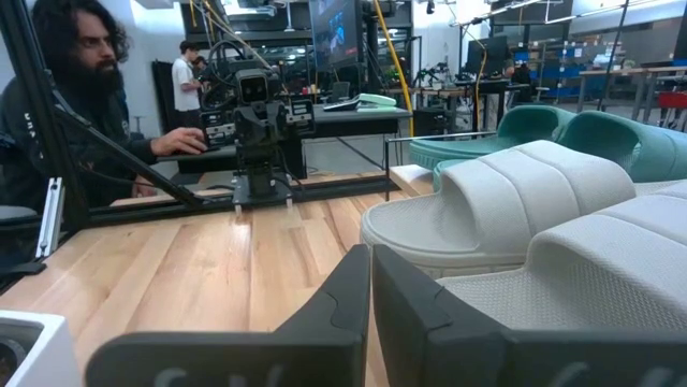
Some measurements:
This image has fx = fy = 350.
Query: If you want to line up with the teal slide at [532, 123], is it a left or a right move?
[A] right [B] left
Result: A
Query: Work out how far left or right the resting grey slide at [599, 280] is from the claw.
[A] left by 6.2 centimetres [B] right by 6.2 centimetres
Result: B
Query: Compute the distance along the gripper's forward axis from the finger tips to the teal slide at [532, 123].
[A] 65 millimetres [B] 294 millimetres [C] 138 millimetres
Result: B
